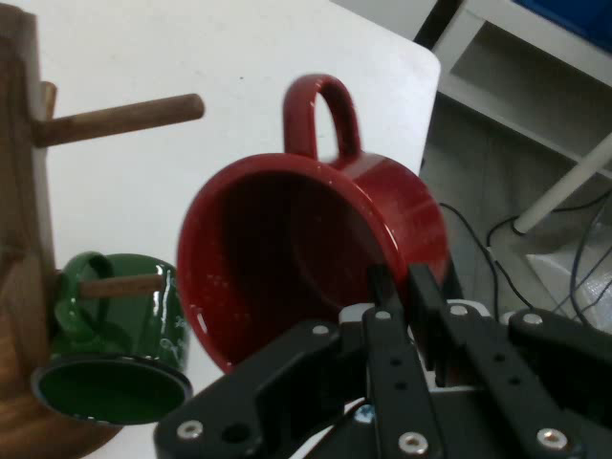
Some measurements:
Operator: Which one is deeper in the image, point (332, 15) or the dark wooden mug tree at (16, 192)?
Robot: Point (332, 15).
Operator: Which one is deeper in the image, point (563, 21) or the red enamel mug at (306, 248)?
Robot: Point (563, 21).
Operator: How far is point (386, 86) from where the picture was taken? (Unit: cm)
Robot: 65.8 centimeters.
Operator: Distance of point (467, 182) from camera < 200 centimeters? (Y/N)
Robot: Y.
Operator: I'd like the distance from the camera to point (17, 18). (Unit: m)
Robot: 0.153 meters.
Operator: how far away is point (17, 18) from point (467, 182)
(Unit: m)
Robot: 1.193 meters.
